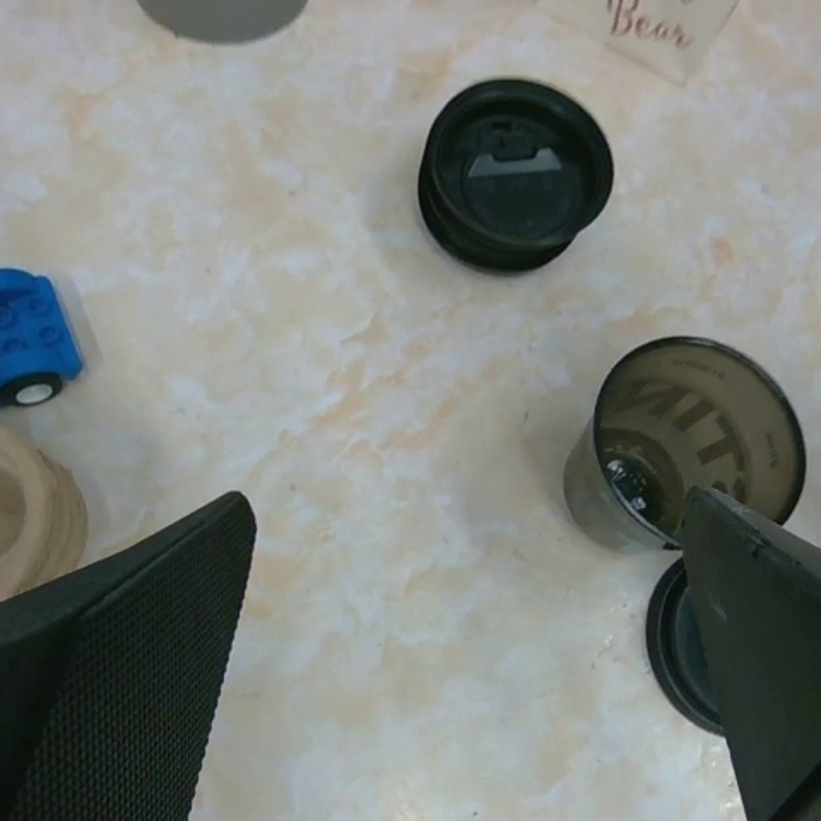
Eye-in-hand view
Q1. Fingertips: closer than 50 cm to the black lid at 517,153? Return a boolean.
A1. True

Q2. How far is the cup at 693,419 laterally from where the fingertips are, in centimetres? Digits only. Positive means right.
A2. 10.7

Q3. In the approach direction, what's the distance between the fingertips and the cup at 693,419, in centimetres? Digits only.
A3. 14.1

